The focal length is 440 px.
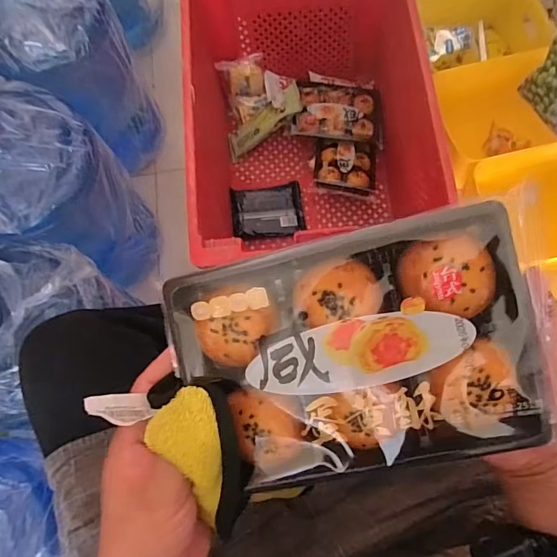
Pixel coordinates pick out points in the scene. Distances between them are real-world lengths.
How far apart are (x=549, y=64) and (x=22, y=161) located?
2.343 feet

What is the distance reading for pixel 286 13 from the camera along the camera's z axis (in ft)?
3.13

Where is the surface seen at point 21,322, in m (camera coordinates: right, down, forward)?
(-0.327, 0.058, 0.581)

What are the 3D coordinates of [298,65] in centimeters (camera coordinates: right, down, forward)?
(5.1, -50.5, 107.0)

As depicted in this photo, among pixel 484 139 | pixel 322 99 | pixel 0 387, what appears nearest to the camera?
pixel 0 387

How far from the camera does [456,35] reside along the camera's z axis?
0.92 m

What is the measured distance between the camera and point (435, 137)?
72.4 cm

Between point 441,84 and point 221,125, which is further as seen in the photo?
point 221,125

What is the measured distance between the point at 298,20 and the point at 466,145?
1.469 ft

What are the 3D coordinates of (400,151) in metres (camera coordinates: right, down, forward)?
(0.267, -0.273, 0.952)

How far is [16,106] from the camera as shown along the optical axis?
691 millimetres

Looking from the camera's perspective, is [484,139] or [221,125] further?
[221,125]

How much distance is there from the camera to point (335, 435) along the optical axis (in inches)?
9.87

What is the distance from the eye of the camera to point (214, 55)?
3.265ft

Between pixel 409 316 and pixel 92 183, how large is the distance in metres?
0.64

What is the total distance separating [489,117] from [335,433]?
893 millimetres

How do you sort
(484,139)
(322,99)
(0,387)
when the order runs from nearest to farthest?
1. (0,387)
2. (484,139)
3. (322,99)

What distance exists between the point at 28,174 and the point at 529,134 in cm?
91.7

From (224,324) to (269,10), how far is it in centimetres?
89.2

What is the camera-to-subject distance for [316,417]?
9.87 inches

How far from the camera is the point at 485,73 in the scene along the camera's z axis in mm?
905

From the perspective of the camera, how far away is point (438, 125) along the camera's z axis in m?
0.72

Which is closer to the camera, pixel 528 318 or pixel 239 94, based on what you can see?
pixel 528 318
